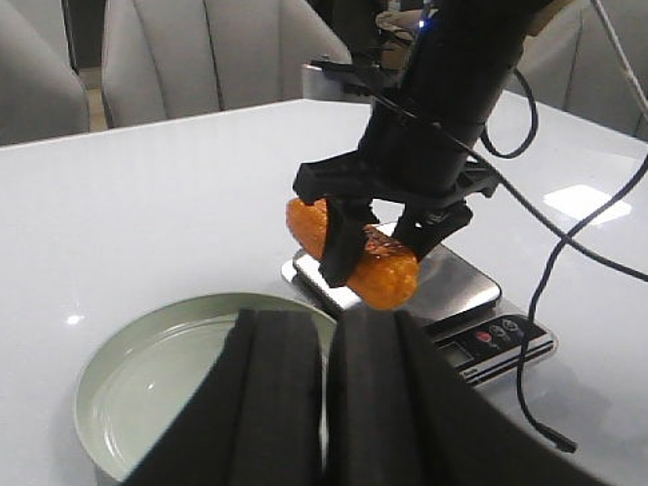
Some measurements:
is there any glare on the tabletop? yes, there's a bright patch of reflected light on the right side of the table.
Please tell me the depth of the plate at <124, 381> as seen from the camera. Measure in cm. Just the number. 46.8
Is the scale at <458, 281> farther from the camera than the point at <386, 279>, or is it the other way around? scale
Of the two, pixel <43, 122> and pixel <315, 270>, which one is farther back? pixel <43, 122>
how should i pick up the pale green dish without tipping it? grip it by the rim and lift slowly, keeping it level.
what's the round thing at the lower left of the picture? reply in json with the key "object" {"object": "pale green plate"}
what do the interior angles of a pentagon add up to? 540 degrees
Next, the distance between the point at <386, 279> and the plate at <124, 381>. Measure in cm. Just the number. 20.3
